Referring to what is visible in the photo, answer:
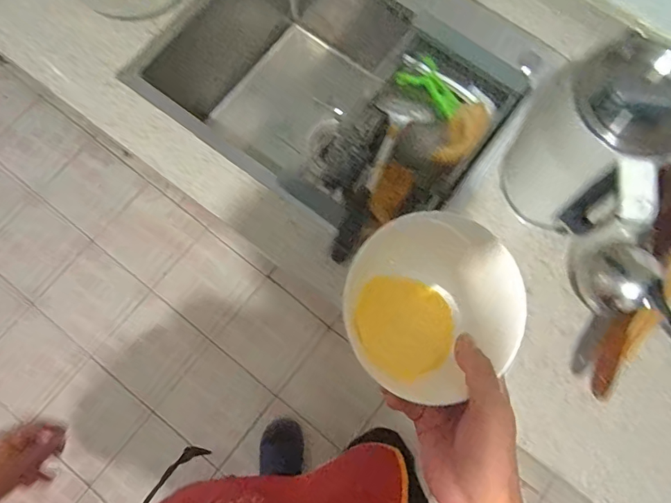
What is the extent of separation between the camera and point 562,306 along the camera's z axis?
63.9 cm

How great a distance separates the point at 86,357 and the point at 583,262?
1.444m

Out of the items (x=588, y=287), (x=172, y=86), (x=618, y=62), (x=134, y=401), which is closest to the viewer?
(x=618, y=62)

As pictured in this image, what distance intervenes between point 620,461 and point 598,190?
0.349 m

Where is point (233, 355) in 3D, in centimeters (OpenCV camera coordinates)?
(-32.0, 32.9, 151.0)

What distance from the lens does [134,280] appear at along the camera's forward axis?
1603 millimetres

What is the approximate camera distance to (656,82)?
462 millimetres

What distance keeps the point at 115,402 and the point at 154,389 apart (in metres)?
0.115

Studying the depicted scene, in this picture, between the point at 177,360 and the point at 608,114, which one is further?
the point at 177,360

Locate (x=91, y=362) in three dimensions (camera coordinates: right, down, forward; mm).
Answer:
(-755, 344, 1500)

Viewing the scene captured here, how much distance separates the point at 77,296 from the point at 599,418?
1.551 m

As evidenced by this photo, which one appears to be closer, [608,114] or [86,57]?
[608,114]

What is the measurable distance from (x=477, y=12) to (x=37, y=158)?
5.286 feet

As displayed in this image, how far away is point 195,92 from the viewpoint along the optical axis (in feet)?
3.042

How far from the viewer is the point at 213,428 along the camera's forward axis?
57.19 inches

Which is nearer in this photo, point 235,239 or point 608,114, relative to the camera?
point 608,114

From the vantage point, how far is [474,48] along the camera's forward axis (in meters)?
0.776

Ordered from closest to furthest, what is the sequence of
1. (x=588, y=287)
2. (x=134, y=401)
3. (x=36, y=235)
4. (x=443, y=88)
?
(x=588, y=287), (x=443, y=88), (x=134, y=401), (x=36, y=235)

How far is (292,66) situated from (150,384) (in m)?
1.052

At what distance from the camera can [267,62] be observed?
1.041 meters

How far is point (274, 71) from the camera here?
105.6 cm

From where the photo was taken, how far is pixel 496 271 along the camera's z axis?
356 mm

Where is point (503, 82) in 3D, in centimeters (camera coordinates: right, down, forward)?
(27.9, -28.0, 77.7)
